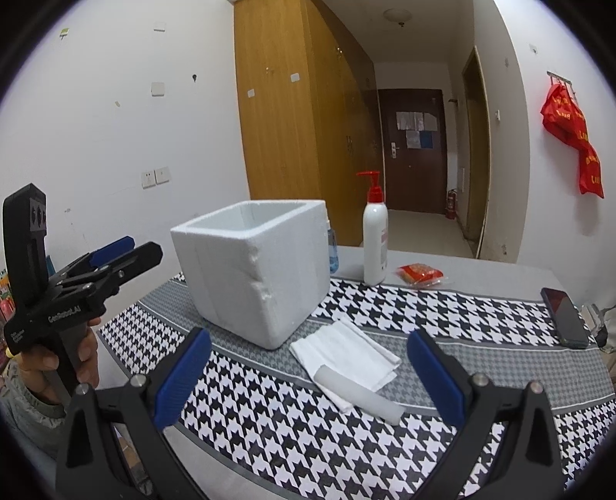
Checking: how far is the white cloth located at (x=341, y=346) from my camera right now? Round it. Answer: 28 cm
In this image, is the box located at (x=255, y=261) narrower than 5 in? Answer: no
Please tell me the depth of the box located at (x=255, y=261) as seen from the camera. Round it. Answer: 24 cm
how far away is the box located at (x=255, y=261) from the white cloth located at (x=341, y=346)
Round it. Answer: 15 cm
